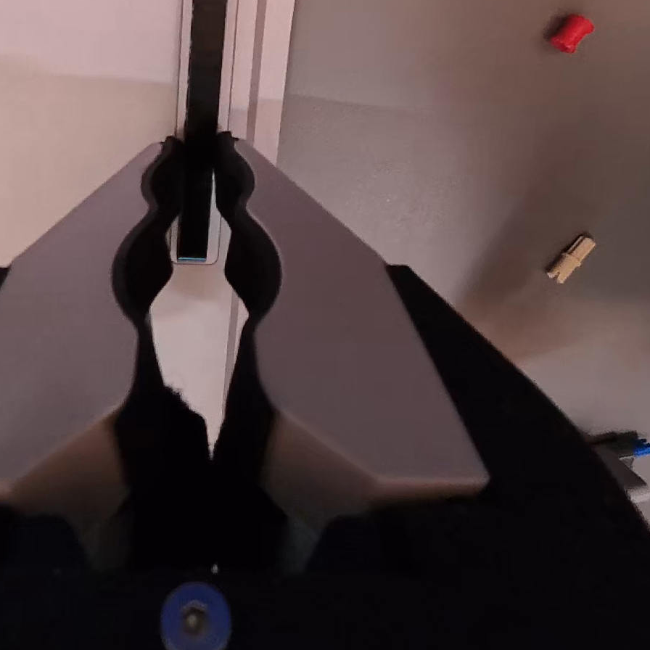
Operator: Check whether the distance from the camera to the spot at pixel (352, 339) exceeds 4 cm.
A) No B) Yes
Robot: B
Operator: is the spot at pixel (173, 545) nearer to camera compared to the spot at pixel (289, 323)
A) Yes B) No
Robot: B
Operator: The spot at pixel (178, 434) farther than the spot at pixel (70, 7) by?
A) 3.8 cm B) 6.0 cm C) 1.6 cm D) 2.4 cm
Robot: B
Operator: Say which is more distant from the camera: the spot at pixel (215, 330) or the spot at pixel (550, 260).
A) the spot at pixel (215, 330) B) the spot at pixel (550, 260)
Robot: B
